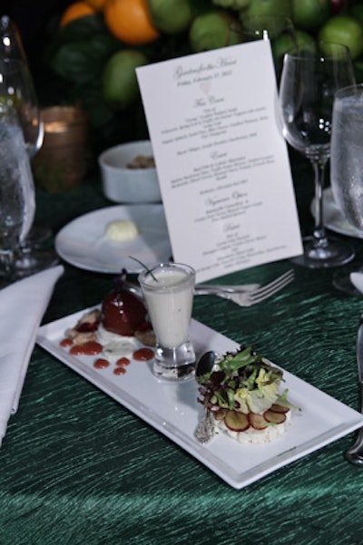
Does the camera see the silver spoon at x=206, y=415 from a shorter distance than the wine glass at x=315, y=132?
yes
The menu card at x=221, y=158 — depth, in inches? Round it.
About 52 inches.
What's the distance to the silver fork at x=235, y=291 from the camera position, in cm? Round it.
The silver fork at x=235, y=291 sits about 129 centimetres away.
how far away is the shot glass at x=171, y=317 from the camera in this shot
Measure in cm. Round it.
114 centimetres or so.
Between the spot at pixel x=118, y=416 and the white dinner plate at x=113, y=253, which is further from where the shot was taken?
The white dinner plate at x=113, y=253 is more distant.
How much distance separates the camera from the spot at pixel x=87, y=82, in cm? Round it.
Estimated at 172 centimetres.
